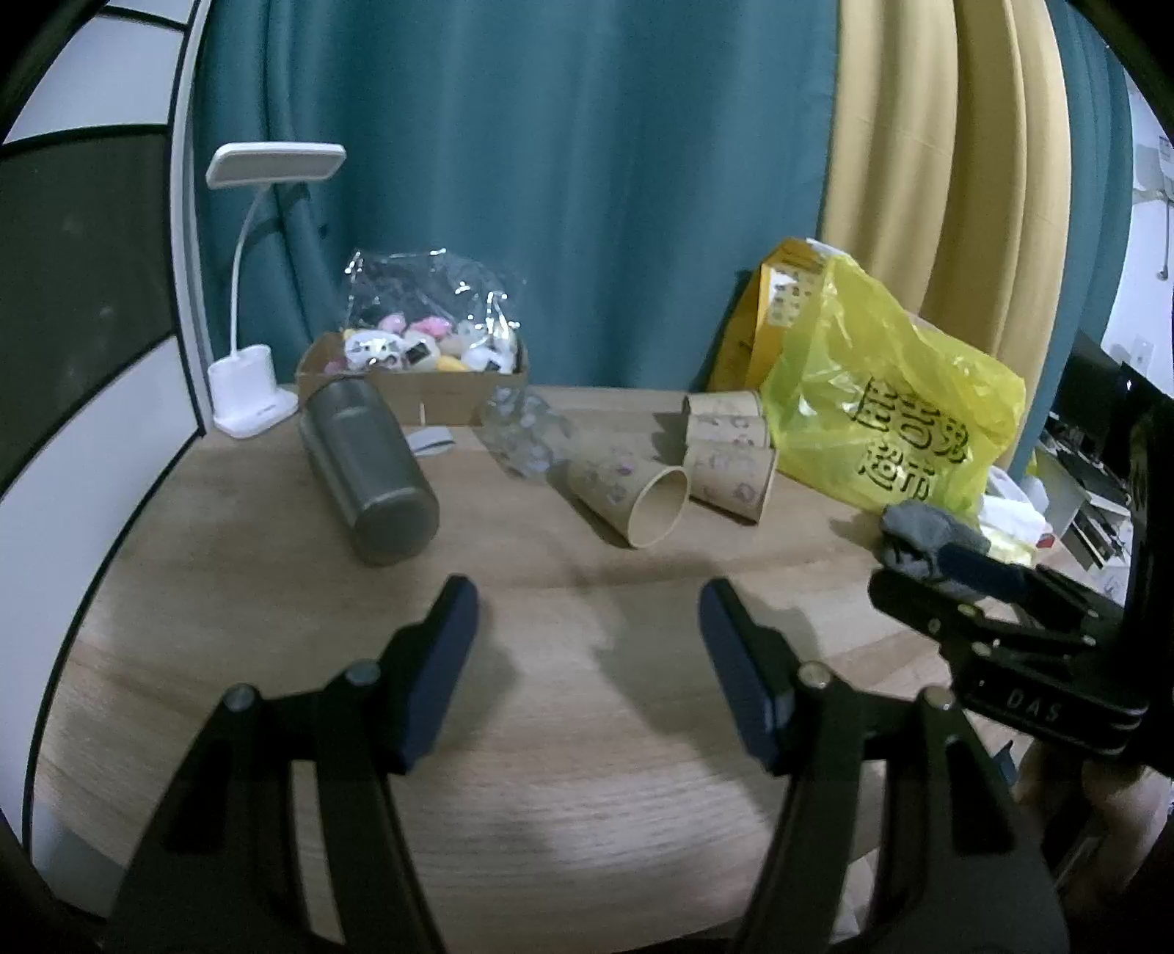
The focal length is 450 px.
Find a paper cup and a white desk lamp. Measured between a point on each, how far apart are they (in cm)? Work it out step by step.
Paper cup: pixel (731, 478), depth ~ 37.4 cm
White desk lamp: pixel (250, 402), depth ~ 40.9 cm
Difference in the image plane ~ 51.8 cm
Depth difference = 40.9 - 37.4 = 3.5 cm
Distance = sqrt(difference in the image plane**2 + depth difference**2) = sqrt(51.8**2 + 3.5**2) = 51.9 cm
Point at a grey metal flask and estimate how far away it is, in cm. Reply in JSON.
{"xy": [360, 455], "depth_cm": 28.4}
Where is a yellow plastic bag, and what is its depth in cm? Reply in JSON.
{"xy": [882, 409], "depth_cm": 41.9}
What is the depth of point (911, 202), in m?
0.455
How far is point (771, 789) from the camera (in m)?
0.195
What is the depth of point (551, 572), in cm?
32.1
